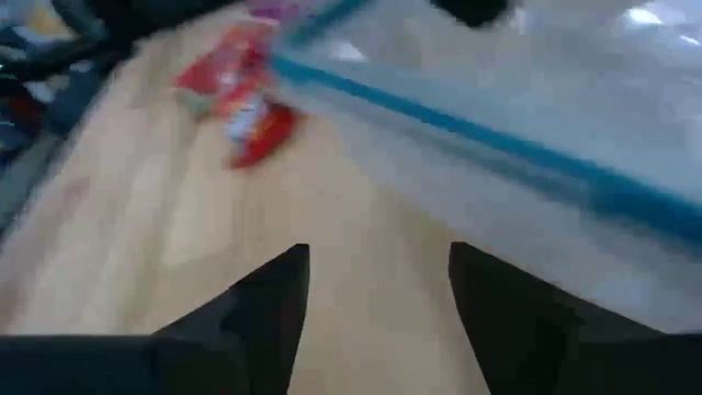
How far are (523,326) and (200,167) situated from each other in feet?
0.74

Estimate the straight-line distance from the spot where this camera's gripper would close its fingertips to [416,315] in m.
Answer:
0.04

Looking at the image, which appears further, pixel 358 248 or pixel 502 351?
pixel 358 248

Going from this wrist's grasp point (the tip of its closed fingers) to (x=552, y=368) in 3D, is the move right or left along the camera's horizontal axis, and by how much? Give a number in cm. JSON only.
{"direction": "right", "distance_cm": 2.5}

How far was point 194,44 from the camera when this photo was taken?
0.41m

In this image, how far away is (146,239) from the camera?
210mm

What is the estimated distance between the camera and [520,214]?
14.9 centimetres

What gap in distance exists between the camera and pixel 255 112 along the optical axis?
222 millimetres

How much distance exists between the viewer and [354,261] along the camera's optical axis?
159 mm

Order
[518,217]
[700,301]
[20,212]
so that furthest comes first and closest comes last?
[20,212]
[518,217]
[700,301]

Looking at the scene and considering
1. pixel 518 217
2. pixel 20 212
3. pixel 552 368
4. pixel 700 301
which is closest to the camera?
pixel 552 368

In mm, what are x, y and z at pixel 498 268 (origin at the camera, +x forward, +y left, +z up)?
(86, -36, -17)

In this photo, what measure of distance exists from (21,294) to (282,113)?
190mm

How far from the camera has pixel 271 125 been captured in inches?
8.72

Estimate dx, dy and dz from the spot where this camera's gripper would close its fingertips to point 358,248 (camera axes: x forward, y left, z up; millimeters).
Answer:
(53, 7, -4)

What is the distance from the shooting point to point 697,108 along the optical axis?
0.15m

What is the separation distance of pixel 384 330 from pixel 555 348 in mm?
81

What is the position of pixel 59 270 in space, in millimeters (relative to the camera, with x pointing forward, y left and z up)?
(214, 177, -44)

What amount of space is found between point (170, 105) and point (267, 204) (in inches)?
7.39

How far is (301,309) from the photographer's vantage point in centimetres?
9.3

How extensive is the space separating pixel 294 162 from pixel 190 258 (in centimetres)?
7.9

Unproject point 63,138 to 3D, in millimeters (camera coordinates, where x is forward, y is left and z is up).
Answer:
(344, 281, 59)

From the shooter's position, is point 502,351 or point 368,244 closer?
point 502,351

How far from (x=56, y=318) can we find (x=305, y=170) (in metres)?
0.15

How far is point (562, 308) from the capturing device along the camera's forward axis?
6.5cm

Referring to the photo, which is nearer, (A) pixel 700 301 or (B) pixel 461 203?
(A) pixel 700 301

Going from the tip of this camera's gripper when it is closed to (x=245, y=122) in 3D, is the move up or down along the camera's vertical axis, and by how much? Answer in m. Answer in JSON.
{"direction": "up", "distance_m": 0.066}
